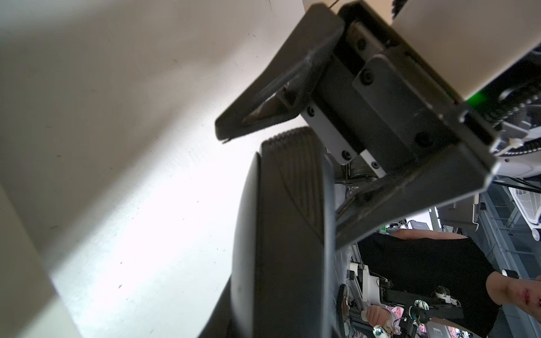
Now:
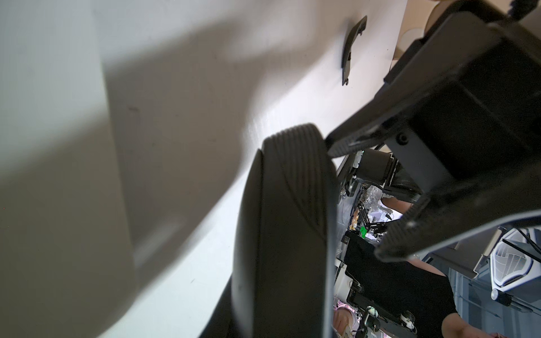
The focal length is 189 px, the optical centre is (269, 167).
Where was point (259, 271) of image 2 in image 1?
on the gripper
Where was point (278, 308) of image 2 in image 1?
on the gripper
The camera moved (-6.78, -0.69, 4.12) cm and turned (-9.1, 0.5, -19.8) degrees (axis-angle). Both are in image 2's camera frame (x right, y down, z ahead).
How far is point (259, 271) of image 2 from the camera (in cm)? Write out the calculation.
In image 1: it moves with the camera, so can't triangulate
Depth by eye ≈ 4.2 cm
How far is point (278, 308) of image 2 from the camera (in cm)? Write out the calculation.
In image 1: it moves with the camera, so can't triangulate
Depth by eye ≈ 3.8 cm
